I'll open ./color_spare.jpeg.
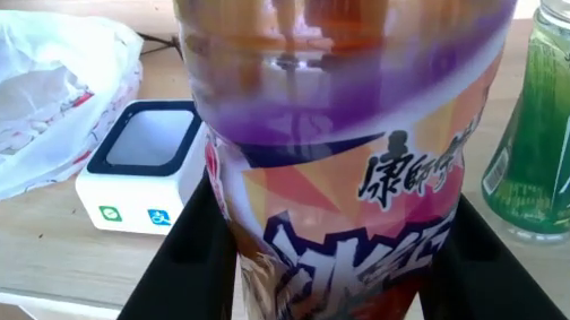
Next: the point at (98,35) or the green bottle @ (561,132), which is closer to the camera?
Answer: The green bottle @ (561,132)
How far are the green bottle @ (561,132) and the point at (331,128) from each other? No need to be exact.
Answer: 211 millimeters
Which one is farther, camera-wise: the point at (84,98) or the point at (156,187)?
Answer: The point at (84,98)
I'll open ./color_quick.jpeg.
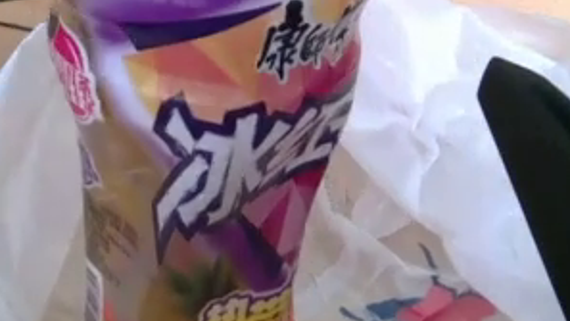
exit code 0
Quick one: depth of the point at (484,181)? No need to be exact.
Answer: 257 millimeters
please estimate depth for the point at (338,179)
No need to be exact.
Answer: 270 millimeters
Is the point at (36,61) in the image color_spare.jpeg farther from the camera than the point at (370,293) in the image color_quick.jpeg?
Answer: Yes
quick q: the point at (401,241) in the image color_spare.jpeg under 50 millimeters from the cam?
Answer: No
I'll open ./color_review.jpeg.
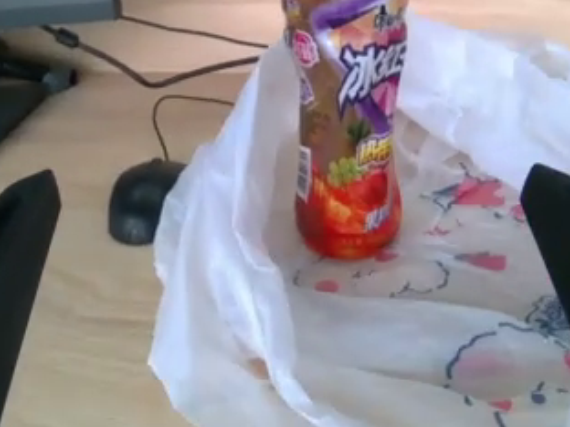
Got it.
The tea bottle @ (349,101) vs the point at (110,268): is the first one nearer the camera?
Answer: Yes
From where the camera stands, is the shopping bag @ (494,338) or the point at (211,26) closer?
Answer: The shopping bag @ (494,338)
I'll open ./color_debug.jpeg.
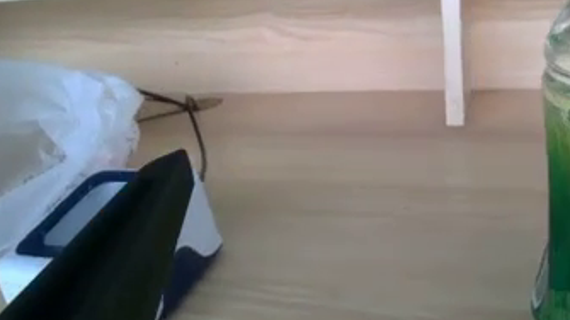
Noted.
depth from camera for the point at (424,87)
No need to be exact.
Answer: 665 millimeters
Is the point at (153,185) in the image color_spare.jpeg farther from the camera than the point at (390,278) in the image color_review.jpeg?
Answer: No
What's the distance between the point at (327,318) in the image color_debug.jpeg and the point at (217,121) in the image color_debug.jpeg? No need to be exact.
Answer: 387 millimeters
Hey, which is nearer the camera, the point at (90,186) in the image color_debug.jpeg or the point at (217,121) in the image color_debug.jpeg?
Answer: The point at (90,186) in the image color_debug.jpeg
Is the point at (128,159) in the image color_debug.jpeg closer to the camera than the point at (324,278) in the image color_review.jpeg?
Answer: No
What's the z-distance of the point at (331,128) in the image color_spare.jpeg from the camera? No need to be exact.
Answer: 62 millimeters
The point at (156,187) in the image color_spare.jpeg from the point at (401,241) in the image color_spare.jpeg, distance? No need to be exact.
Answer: 249 millimeters
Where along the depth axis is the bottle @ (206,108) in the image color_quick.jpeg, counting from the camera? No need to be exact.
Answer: 102 millimeters
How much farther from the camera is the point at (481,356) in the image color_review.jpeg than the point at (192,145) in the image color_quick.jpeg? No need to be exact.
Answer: 179 millimeters
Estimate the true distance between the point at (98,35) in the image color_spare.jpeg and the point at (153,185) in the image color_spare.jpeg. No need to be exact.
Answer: 362 millimeters
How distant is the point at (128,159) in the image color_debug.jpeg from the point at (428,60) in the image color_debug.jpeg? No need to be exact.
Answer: 350 millimeters
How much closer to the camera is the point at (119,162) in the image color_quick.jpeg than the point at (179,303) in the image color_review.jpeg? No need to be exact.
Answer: 164 millimeters
